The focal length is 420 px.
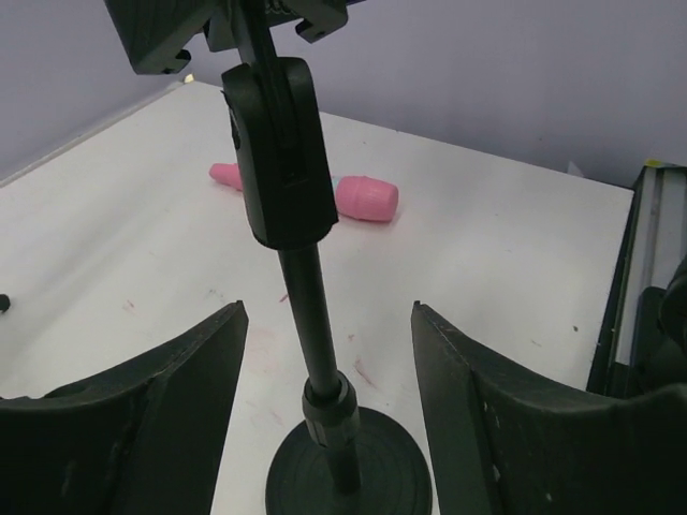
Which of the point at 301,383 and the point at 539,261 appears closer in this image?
the point at 301,383

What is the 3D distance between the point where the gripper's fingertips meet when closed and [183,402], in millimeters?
64

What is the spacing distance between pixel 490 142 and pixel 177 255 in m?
0.426

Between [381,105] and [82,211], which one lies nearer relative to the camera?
[82,211]

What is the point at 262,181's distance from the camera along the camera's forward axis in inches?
3.73

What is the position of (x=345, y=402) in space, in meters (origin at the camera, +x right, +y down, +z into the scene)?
(-0.001, 0.058, 0.173)

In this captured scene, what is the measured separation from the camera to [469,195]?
48.2 cm

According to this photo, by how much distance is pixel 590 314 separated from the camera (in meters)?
0.364

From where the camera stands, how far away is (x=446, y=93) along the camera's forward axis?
55.9 centimetres

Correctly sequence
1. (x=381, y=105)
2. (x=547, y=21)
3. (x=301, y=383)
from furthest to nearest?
(x=381, y=105) > (x=547, y=21) > (x=301, y=383)

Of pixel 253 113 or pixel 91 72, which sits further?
pixel 91 72

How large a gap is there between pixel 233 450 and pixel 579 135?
514 mm

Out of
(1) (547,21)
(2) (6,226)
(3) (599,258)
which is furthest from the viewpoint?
(2) (6,226)

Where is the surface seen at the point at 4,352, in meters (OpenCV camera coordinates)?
(-0.305, 0.080, 0.371)

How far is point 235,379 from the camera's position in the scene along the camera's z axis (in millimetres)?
139

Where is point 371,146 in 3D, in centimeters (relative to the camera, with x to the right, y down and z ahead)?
(3.4, -15.5, 56.2)

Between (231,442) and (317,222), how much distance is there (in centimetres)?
26.2

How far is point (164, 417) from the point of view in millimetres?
84

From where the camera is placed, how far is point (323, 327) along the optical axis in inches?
5.51

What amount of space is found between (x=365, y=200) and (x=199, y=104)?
15.79 inches

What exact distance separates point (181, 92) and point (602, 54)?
617 mm

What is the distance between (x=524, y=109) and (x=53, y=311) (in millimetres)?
572

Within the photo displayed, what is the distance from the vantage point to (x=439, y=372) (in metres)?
0.108

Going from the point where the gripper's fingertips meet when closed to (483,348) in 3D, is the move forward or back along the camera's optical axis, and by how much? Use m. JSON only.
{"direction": "back", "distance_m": 0.047}

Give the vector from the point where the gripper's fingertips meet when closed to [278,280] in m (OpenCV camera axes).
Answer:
(-0.060, -0.001, 0.263)

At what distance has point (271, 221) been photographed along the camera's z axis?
0.099 meters

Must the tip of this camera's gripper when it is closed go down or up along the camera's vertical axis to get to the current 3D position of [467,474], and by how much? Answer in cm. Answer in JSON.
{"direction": "down", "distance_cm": 2.4}
